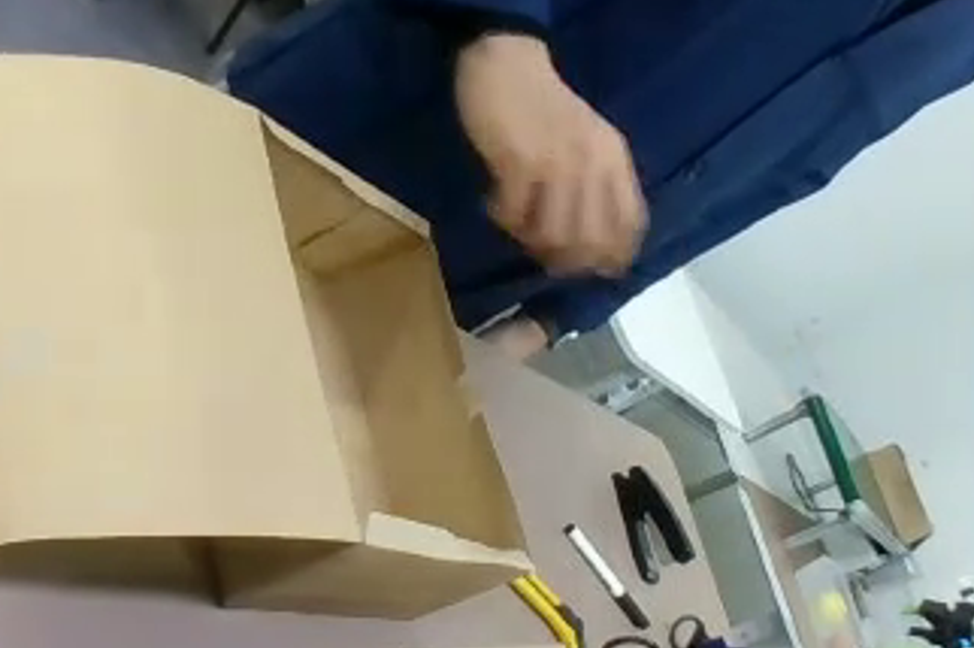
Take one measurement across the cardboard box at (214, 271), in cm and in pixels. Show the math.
Actual span ≈ 24.5 cm
Edge pixels: (214, 92), (214, 588)
Apparent span = 588 - 92 = 496 px
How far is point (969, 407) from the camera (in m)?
3.47
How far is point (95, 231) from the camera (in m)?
0.43
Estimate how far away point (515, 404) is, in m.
0.94
